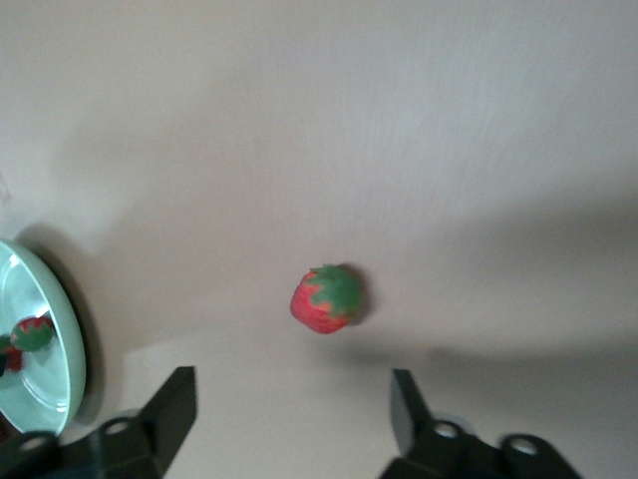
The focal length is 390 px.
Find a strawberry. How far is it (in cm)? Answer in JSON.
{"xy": [329, 294], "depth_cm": 18.5}
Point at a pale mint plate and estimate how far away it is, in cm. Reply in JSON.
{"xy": [41, 396], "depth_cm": 38.0}
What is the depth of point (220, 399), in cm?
26.6
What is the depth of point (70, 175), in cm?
31.2
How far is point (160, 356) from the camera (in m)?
0.292
